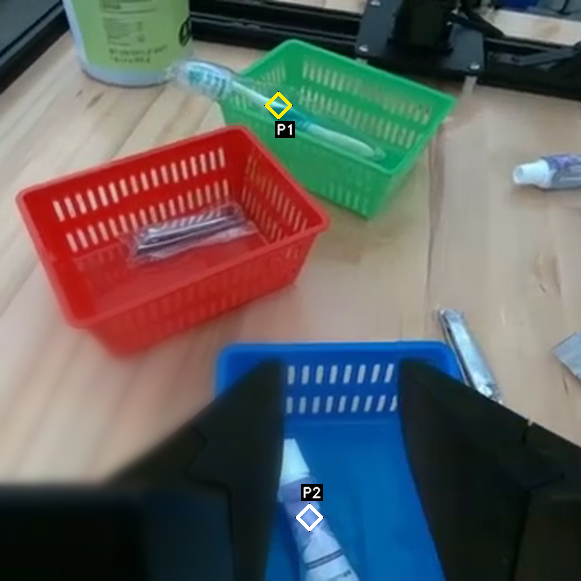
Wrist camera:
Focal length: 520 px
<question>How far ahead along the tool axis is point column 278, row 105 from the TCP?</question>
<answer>31.2 cm</answer>
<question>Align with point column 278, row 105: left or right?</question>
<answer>left</answer>
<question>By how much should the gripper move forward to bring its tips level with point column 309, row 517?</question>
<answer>8.4 cm</answer>
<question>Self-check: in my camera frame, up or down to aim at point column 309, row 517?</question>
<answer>down</answer>
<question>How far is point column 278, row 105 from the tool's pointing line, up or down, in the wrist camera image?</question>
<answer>up by 5.5 cm</answer>
